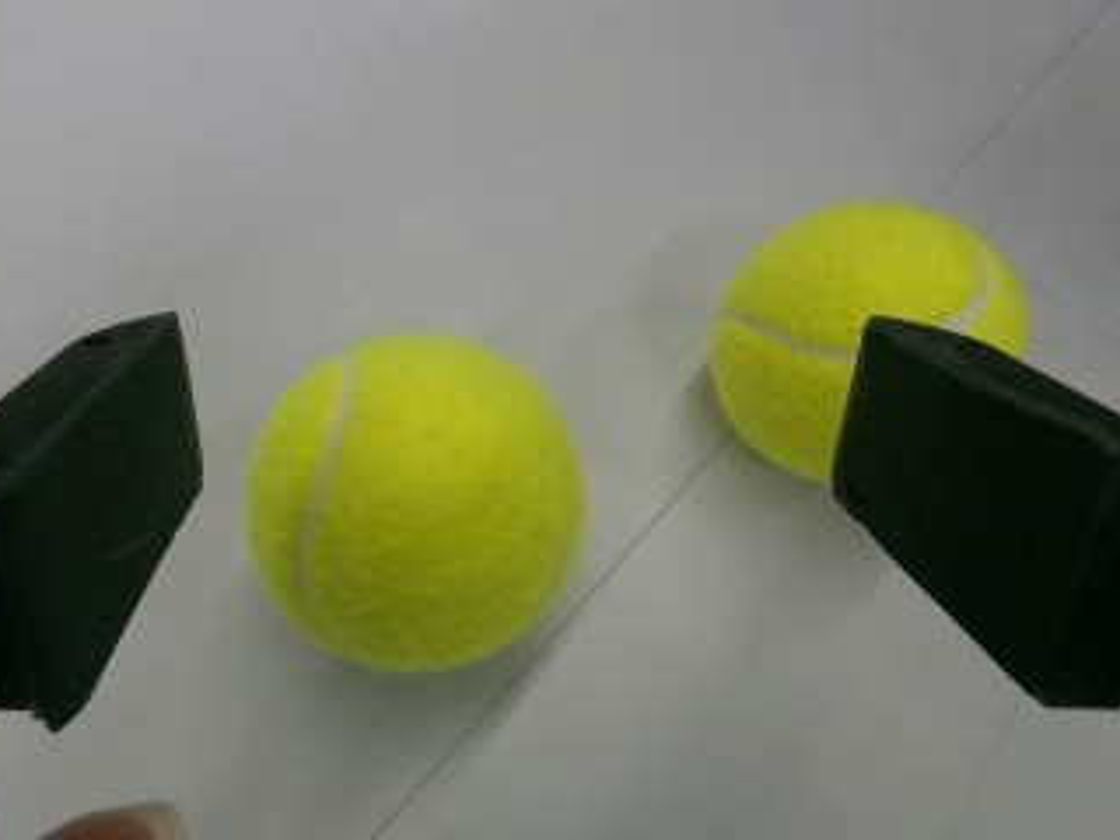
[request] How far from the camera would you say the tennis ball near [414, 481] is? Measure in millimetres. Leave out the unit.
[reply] 123
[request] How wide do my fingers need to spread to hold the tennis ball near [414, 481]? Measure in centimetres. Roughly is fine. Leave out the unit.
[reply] 6
